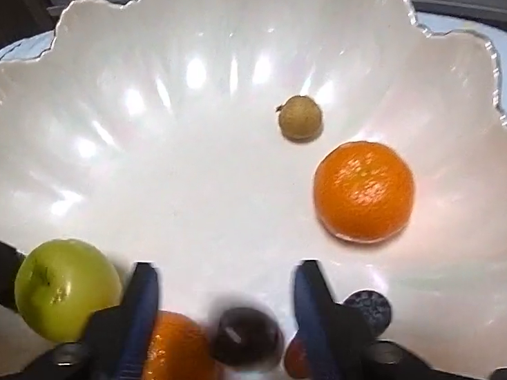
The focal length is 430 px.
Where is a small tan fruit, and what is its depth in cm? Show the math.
Position in the image: (301, 117)
Opposite edges: (300, 95), (300, 141)
Apparent span = 141 - 95 = 46 px
Actual span ≈ 2.4 cm
Depth = focal length · actual span / apparent span = 430 · 2.4 / 46 = 22.4 cm
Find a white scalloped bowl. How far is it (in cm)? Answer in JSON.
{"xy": [140, 142], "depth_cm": 24.7}
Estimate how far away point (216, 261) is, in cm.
20.0
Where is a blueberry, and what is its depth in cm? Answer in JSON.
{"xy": [374, 305], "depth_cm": 16.1}
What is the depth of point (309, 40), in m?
0.225
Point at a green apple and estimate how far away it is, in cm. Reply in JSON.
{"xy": [63, 279], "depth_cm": 16.1}
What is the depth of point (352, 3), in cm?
20.7
